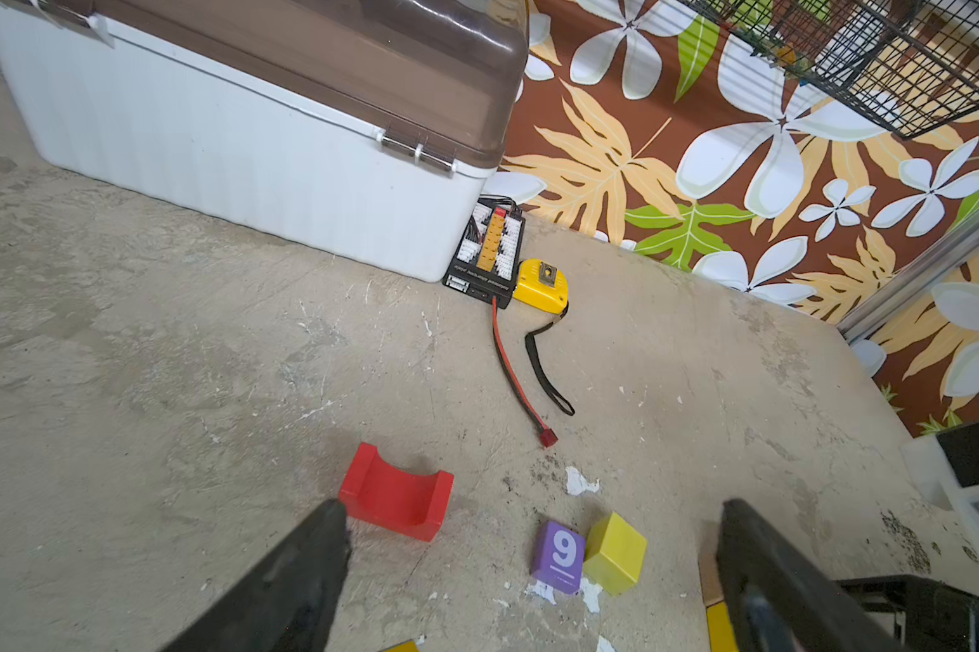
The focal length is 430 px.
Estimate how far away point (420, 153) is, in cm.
29.5
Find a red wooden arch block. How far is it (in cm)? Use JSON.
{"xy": [386, 496], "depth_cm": 25.6}
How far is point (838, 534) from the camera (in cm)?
41.0
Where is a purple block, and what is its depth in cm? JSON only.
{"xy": [559, 546], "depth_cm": 27.8}
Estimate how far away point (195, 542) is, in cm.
21.9
